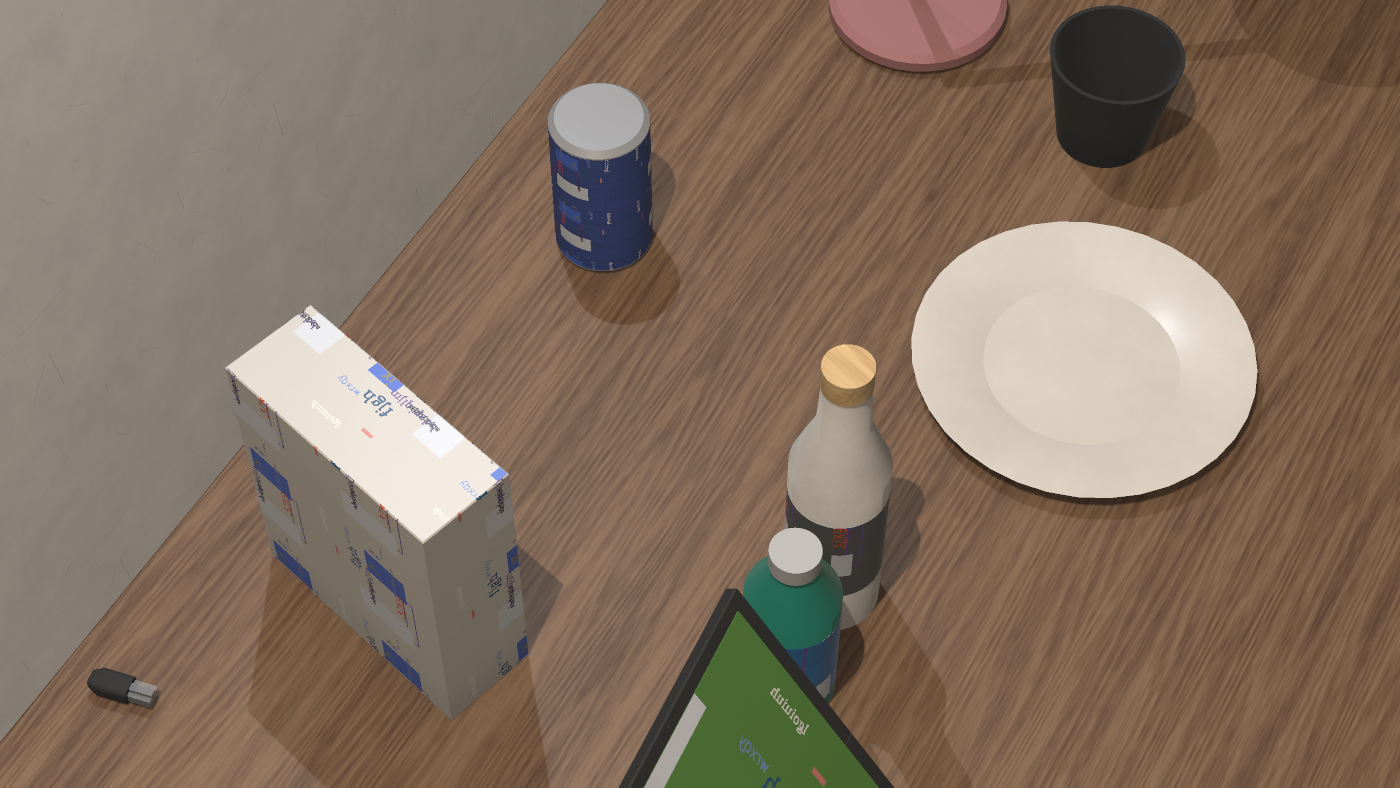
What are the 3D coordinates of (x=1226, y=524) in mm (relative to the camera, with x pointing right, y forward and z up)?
(331, 1586, -82)

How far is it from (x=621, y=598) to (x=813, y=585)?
7.23 inches

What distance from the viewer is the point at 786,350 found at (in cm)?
166.5

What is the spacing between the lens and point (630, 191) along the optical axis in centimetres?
164.2

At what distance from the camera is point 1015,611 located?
1.55 m

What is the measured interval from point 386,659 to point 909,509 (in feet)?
1.11

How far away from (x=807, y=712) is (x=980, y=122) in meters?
0.55

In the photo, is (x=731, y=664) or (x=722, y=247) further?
(x=722, y=247)

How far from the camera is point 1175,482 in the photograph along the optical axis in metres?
1.59

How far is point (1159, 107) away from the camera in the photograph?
170.6 cm

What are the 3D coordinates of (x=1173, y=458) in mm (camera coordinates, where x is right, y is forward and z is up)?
(300, 1600, -41)

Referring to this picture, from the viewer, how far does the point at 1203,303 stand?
1.67m

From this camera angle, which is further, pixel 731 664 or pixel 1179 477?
pixel 1179 477

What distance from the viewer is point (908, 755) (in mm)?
1491

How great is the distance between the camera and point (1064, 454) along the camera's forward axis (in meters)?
1.61
